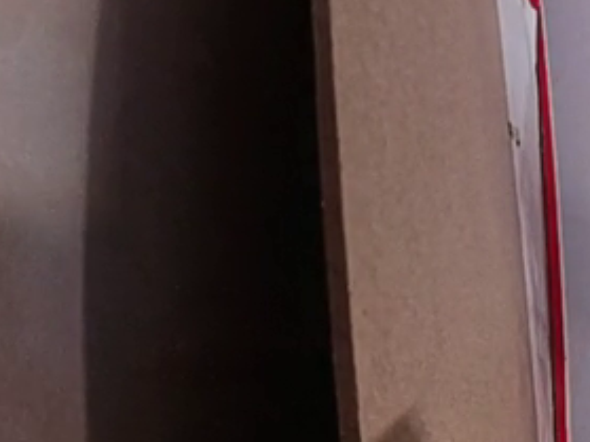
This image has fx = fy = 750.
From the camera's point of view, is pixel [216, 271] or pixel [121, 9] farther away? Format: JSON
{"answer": "pixel [216, 271]"}
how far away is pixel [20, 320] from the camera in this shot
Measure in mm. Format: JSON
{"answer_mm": 84}
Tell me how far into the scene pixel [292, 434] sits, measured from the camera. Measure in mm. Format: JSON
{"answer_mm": 146}
